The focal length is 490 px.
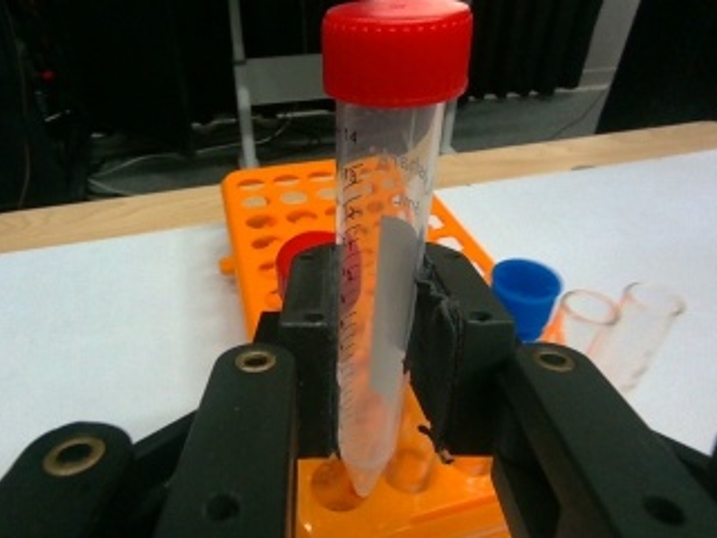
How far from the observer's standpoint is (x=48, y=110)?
142.3cm

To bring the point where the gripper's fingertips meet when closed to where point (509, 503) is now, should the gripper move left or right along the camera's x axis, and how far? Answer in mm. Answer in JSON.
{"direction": "right", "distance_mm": 20}

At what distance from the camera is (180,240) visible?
13.14 inches

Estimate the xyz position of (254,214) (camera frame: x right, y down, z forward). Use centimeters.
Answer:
(-5.9, -3.1, 27.4)

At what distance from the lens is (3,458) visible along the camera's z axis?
7.86 inches

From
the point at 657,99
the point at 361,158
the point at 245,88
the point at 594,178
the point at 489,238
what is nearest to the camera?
the point at 361,158

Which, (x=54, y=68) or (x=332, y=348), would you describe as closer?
(x=332, y=348)

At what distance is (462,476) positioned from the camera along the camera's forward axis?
0.156m

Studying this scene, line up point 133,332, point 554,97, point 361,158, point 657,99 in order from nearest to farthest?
point 361,158
point 133,332
point 657,99
point 554,97

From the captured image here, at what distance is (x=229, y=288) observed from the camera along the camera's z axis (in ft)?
0.970

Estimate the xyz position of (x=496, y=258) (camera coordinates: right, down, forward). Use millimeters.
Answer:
(91, -7, 331)

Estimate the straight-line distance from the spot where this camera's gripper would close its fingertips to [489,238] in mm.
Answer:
255

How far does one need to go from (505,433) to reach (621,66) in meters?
1.568

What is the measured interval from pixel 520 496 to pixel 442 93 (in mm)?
58

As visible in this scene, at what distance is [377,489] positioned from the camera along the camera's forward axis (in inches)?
5.95

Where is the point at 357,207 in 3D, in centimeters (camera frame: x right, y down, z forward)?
(0.0, -0.9, 7.1)

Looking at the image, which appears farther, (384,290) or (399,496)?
(399,496)

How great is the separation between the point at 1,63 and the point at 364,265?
4.333ft

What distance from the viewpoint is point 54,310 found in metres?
0.272

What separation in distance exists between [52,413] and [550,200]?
0.366 metres

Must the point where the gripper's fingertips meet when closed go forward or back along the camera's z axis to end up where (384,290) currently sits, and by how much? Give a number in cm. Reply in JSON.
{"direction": "back", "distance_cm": 3.4}

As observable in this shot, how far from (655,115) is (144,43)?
144.9cm

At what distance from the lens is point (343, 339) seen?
0.089 metres

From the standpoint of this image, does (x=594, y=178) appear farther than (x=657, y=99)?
No

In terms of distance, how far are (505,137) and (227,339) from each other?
199.8 centimetres

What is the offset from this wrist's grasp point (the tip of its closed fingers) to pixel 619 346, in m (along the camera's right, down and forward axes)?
(0.077, 0.016, 0.039)

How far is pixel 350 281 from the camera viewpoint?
8.0 centimetres
